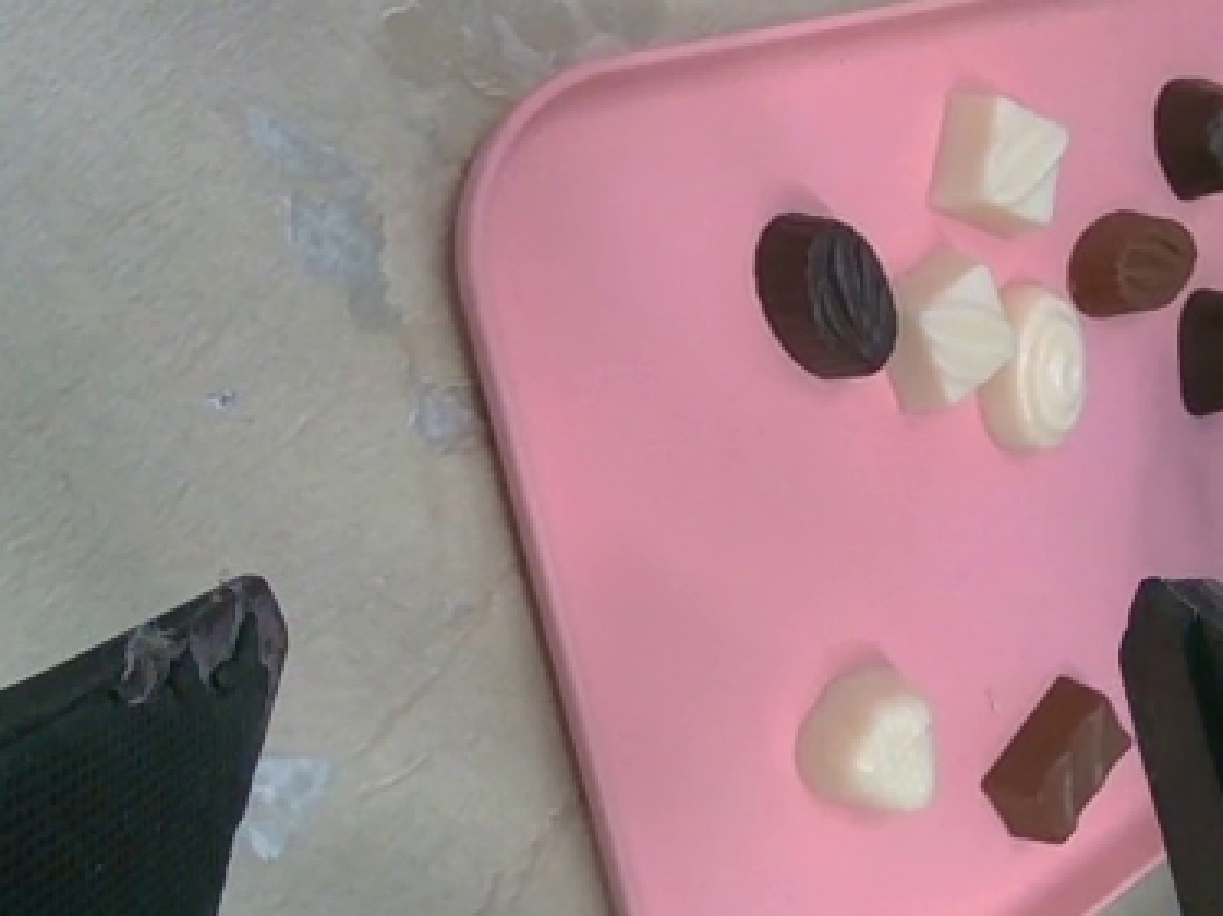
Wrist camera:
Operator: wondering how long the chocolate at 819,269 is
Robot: It's about 3.5 cm long.
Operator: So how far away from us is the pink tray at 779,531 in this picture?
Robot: Roughly 28.8 cm.
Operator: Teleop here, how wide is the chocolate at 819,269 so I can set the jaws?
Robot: That'd be about 2.5 cm.
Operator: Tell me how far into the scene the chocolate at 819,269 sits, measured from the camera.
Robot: 27.6 cm.
